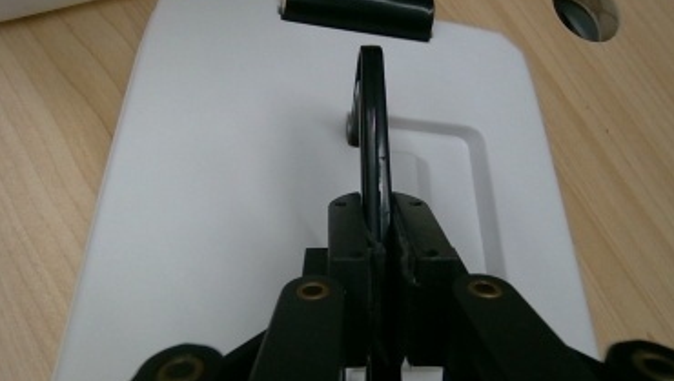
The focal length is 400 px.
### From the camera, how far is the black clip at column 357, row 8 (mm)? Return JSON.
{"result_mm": 177}

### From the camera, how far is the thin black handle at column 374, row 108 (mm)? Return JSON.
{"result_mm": 101}

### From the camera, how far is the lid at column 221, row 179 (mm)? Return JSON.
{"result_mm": 151}

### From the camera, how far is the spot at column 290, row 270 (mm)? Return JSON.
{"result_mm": 146}

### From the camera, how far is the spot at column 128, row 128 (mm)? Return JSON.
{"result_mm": 151}

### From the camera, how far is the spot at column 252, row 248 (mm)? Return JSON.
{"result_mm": 145}

